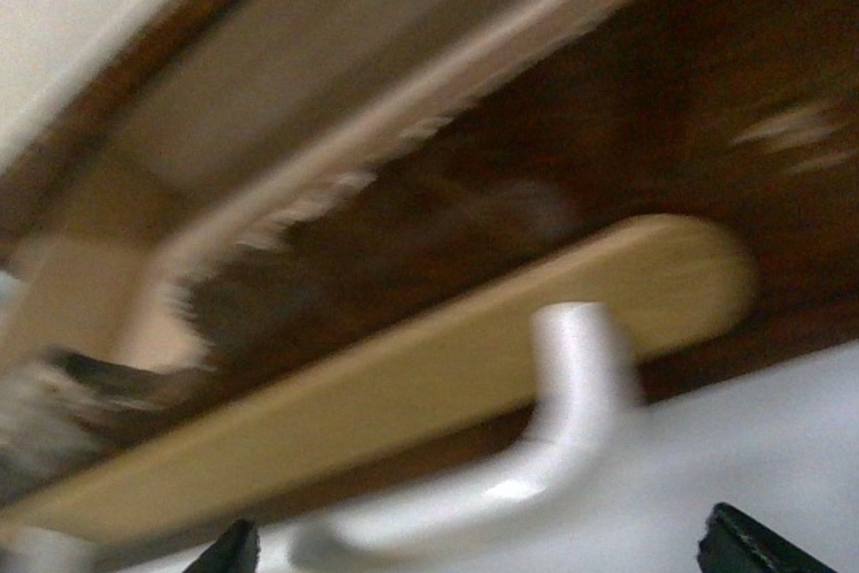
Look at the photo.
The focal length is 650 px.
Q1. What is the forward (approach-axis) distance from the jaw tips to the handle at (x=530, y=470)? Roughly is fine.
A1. That'd be 1 cm.

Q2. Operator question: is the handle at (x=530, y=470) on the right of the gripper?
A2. Yes

